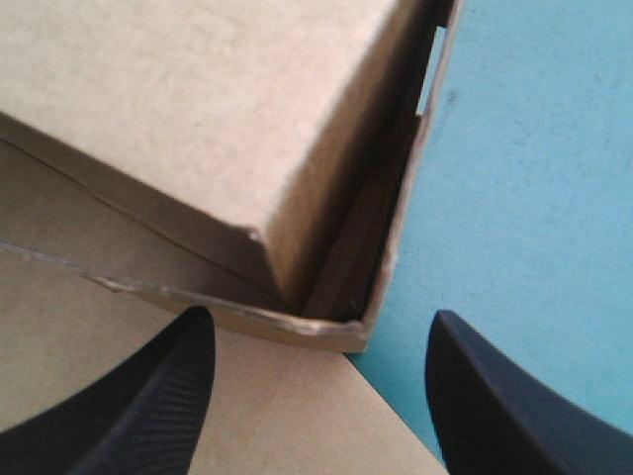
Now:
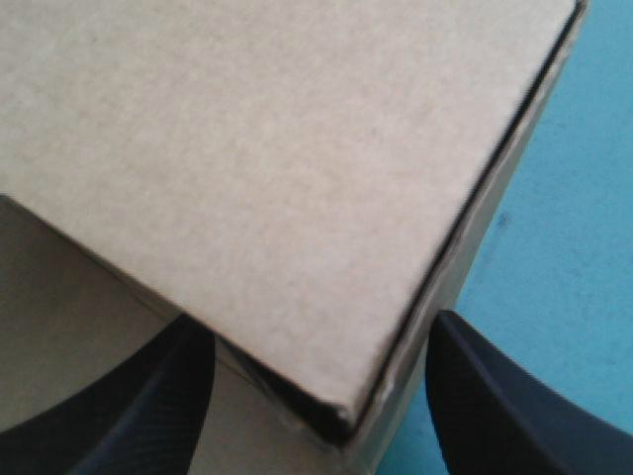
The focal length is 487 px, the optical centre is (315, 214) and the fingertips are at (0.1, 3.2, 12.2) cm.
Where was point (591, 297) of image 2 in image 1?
[534, 164]
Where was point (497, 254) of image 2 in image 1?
[446, 131]
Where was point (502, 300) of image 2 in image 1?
[450, 174]
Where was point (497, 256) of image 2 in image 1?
[446, 133]
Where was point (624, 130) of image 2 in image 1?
out of view
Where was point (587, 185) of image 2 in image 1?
[532, 57]
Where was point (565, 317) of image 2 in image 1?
[509, 184]
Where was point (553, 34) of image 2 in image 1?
out of view
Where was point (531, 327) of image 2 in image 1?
[477, 196]
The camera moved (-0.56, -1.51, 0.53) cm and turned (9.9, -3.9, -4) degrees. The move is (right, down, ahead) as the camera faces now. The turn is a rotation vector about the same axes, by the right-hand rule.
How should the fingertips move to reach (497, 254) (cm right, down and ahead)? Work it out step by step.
Same point in image 1: (446, 131)
Lens distortion: small
Corrected for the turn = (446, 131) rotated by (-9.9, 3.9, 4) degrees = (483, 226)
Disparity in y = 226 - 254 = -28 px
Pixels from centre = 226 - 214 = 12 px
Depth = (focal length · move down - pixels from centre · move ahead) / disparity = (487 · (-1.51) - 12 · 0.53) / (-28) = (-735.37 - 6.36) / (-28) = -741.73 / (-28) = 26.5 cm
Right of the camera = (x - centre x) · depth / focal length = (497 - 315) · 26.5 / 487 = 9.9 cm
Down from the camera = (y - centre y) · depth / focal length = (254 - 214) · 26.5 / 487 = 2.2 cm
From the fingertips = (right, down, depth) - fingertips = (9.9, 2.2, 26.5) - (0.1, 3.2, 12.2) = (9.8, -1.0, 14.3) cm
Between the fingers? no
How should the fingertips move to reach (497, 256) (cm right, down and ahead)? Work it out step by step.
Same point in image 1: (446, 133)
Lens distortion: small
Corrected for the turn = (446, 133) rotated by (-9.9, 3.9, 4) degrees = (483, 228)
Disparity in y = 228 - 256 = -28 px
Pixels from centre = 228 - 214 = 14 px
Depth = (focal length · move down - pixels from centre · move ahead) / disparity = (487 · (-1.51) - 14 · 0.53) / (-28) = (-735.37 - 7.42) / (-28) = -742.79 / (-28) = 26.5 cm
Right of the camera = (x - centre x) · depth / focal length = (497 - 315) · 26.5 / 487 = 9.9 cm
Down from the camera = (y - centre y) · depth / focal length = (256 - 214) · 26.5 / 487 = 2.3 cm
From the fingertips = (right, down, depth) - fingertips = (9.9, 2.3, 26.5) - (0.1, 3.2, 12.2) = (9.8, -0.9, 14.3) cm
Between the fingers? no
